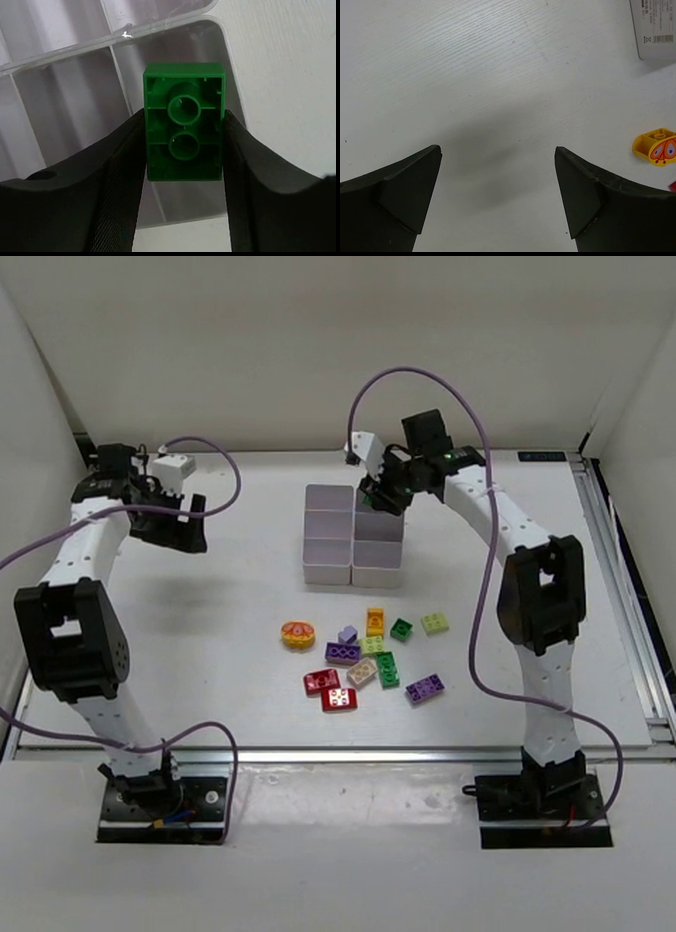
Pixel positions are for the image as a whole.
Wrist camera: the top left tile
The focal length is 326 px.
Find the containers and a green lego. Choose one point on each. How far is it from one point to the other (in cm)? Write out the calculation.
Containers: pixel (57, 56), depth ~ 15.4 cm
Green lego: pixel (185, 126), depth ~ 13.0 cm
Gap in the image plane ~ 6.9 cm
Depth gap = 15.4 - 13.0 = 2.4 cm
Total distance = sqrt(gap in the image plane**2 + depth gap**2) = sqrt(6.9**2 + 2.4**2) = 7.3 cm
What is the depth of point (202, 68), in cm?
13.1
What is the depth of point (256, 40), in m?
0.290
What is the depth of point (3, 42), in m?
0.232
